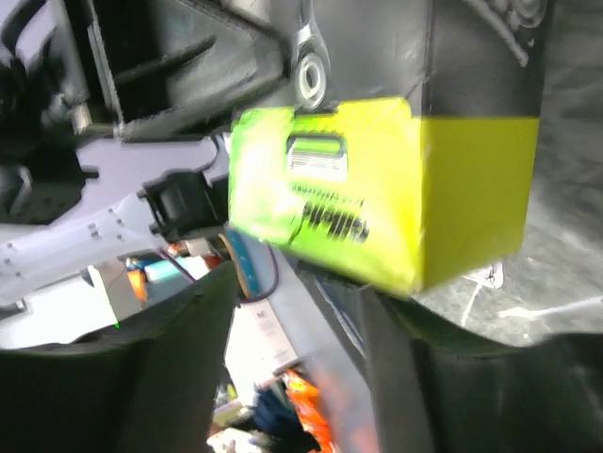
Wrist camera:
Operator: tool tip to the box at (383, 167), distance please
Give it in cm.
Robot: Approx. 6.9 centimeters
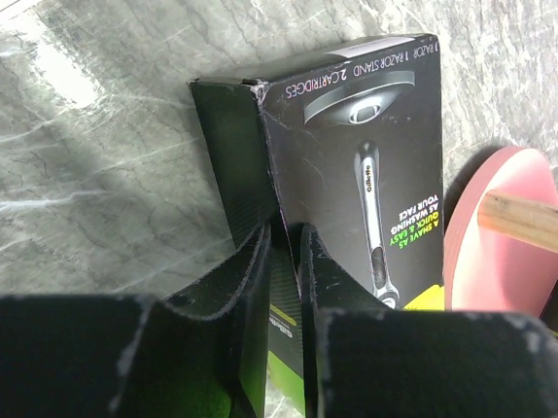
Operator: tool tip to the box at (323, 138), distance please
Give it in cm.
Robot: Approx. 3.9 centimeters
